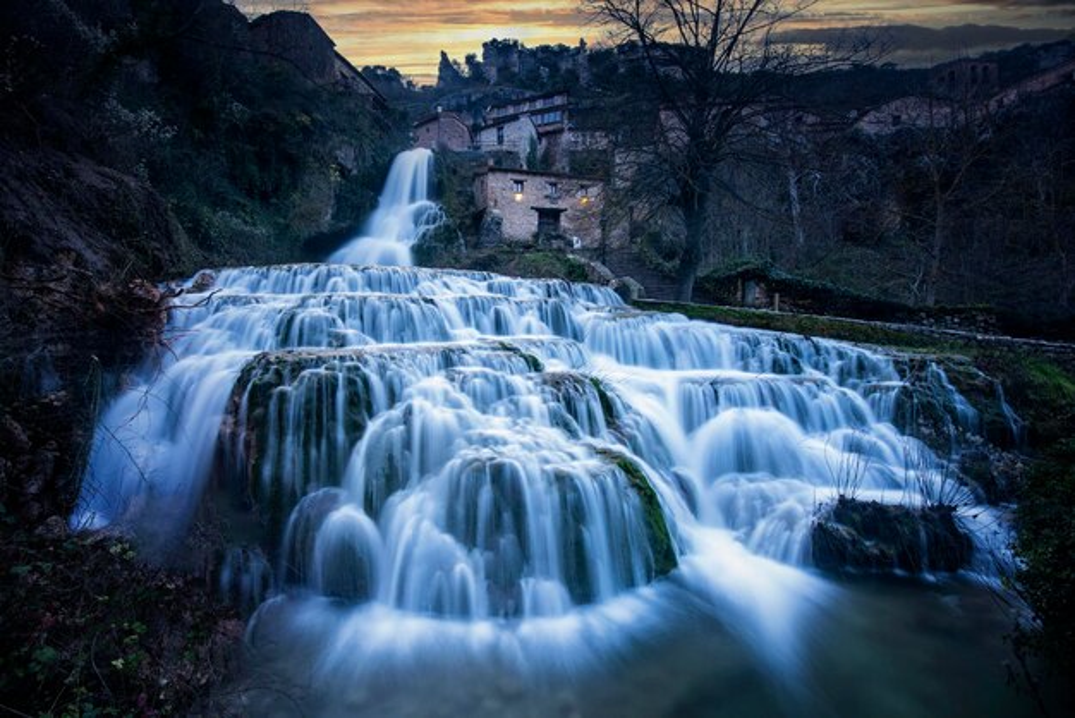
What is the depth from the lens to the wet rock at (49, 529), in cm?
448.2
